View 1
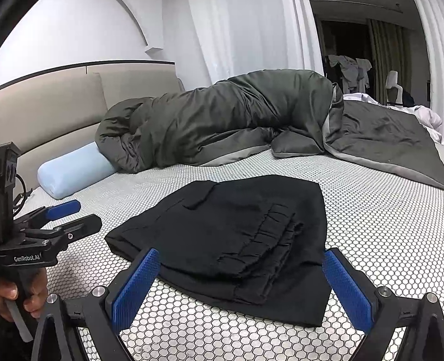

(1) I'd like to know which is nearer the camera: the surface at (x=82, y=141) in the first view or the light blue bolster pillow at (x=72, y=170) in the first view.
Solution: the light blue bolster pillow at (x=72, y=170) in the first view
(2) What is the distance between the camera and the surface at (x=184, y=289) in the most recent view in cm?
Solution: 21.1 centimeters
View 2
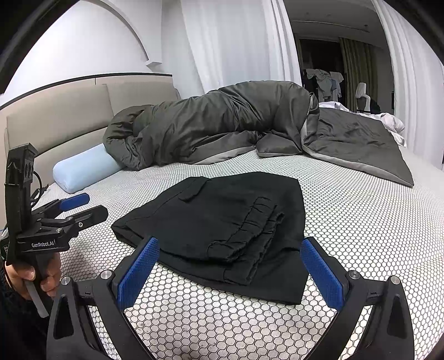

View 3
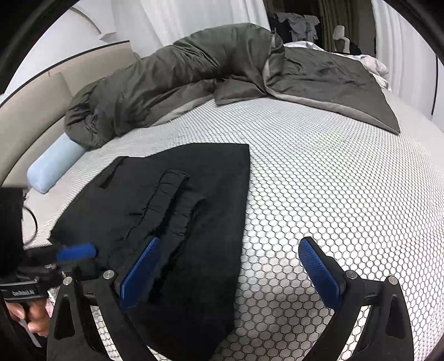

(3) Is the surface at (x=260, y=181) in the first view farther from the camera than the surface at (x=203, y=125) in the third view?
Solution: no
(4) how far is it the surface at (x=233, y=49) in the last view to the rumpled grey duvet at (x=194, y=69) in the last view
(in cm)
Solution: 17.8 centimeters
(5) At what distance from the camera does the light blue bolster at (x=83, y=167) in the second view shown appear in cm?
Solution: 59.6 centimeters
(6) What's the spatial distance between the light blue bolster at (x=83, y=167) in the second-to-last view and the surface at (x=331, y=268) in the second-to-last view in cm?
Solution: 93.2 centimeters
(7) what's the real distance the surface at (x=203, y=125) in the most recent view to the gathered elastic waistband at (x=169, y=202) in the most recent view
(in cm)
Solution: 31.8 centimeters
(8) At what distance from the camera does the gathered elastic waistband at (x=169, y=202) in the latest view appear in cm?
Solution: 20.7 centimeters
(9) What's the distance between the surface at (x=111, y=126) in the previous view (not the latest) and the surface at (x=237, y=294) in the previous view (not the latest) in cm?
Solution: 94.8 centimeters
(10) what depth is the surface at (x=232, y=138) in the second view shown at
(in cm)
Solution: 70.3 centimeters
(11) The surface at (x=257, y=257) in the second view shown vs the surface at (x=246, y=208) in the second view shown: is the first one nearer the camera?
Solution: yes
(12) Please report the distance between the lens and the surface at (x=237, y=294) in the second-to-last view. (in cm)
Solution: 17.7 centimeters
